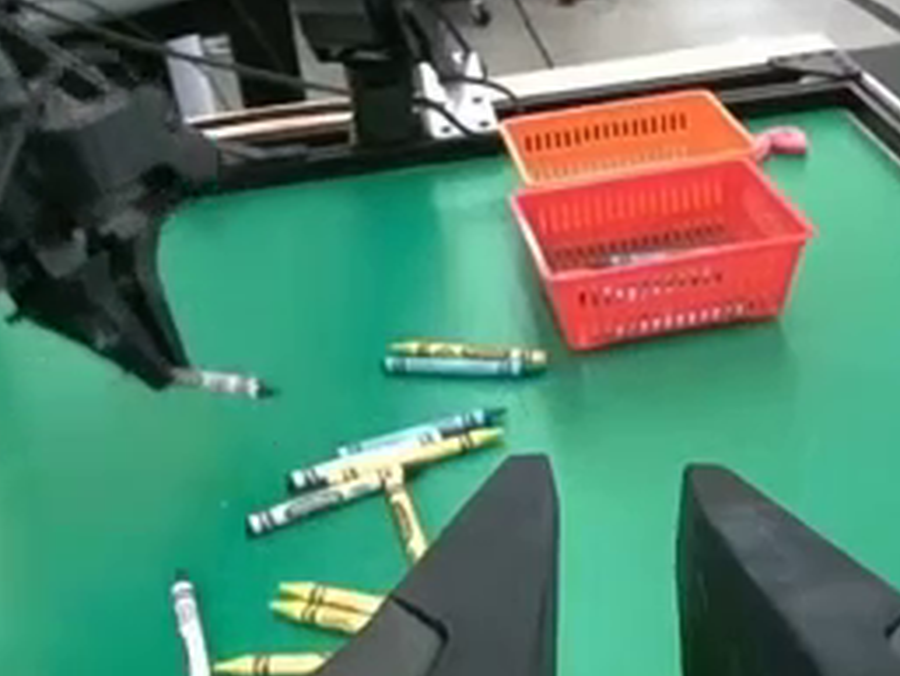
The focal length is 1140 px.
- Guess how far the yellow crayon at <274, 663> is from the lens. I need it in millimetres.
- 460 mm
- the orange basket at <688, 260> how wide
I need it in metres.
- 0.169 m
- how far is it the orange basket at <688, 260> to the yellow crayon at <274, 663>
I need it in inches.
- 11.9 in
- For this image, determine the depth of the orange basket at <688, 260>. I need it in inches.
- 24.5 in
